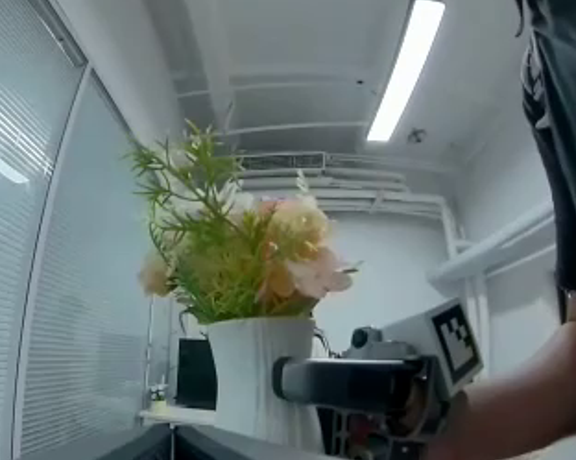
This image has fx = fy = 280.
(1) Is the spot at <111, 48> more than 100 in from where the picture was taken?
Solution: No.
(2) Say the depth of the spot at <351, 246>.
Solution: 339.2 cm.
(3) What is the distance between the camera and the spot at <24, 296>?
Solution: 54.7 cm.
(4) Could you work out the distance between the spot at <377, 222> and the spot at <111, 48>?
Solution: 316.2 cm.
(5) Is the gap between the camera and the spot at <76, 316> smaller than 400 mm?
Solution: No.
